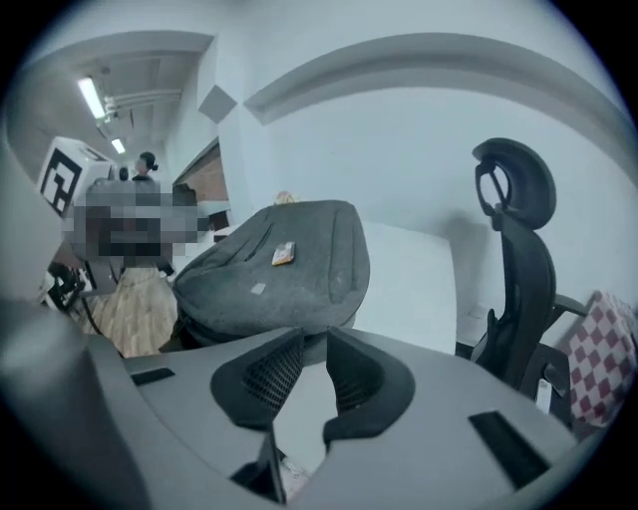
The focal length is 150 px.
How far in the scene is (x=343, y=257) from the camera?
23.8 cm

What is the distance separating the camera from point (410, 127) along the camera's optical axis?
0.448 metres

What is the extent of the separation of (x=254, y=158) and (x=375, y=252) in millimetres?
1026

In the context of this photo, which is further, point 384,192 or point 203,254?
point 384,192

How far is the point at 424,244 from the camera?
38.4 centimetres

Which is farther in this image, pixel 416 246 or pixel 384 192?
pixel 384 192

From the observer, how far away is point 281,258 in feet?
0.938

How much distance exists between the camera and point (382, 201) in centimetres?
66.4

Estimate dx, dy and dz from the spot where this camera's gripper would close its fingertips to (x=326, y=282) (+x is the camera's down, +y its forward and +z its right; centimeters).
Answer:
(-1.2, 10.3, 1.9)

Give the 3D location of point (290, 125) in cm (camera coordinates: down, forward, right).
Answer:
(-78.5, 75.1, -16.7)

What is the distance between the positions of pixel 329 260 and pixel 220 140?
142.2 cm

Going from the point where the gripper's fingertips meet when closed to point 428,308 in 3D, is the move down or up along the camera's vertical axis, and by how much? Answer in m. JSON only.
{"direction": "down", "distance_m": 0.037}

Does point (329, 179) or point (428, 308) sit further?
point (329, 179)

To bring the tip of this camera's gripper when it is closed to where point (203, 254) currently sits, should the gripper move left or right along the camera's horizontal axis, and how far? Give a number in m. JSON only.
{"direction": "left", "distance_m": 0.227}

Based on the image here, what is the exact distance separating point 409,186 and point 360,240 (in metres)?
0.507

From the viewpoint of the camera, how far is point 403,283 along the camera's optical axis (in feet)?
0.860

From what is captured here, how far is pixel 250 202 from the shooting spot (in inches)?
38.99

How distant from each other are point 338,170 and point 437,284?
698 mm

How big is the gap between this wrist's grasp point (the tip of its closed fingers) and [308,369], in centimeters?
9.5

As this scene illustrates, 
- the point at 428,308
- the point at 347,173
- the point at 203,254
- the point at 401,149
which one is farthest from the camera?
the point at 347,173

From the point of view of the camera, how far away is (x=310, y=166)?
811 millimetres

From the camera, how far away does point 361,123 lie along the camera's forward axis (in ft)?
1.798

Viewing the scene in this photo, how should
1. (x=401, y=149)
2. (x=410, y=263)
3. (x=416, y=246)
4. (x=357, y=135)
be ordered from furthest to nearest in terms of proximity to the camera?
1. (x=357, y=135)
2. (x=401, y=149)
3. (x=416, y=246)
4. (x=410, y=263)

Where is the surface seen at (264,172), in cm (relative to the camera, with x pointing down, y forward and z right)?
(-58.4, 98.7, -38.6)

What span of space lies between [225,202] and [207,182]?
817 millimetres

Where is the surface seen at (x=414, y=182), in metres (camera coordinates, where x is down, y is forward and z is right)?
(-0.299, 0.543, 0.409)

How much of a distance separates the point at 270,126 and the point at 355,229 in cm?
106.3
